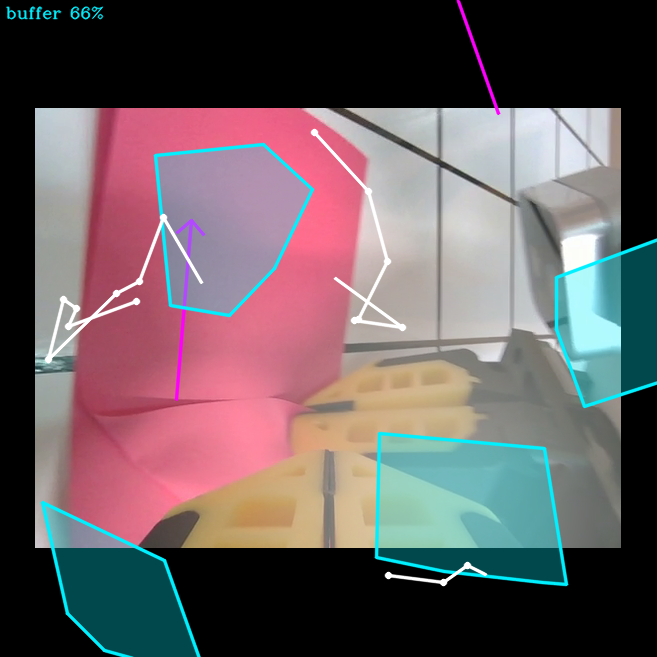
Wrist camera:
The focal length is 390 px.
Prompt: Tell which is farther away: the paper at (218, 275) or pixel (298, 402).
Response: pixel (298, 402)

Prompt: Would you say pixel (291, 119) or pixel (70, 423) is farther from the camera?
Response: pixel (291, 119)

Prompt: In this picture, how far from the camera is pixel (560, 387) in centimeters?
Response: 12.6 cm

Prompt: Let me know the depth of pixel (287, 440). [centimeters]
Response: 14.5 cm

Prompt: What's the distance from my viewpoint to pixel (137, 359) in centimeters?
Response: 11.0 cm

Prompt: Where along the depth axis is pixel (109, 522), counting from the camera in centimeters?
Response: 10.5 cm

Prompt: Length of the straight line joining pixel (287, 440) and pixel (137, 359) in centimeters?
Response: 6.2 cm

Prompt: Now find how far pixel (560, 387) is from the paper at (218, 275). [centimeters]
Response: 11.6 cm

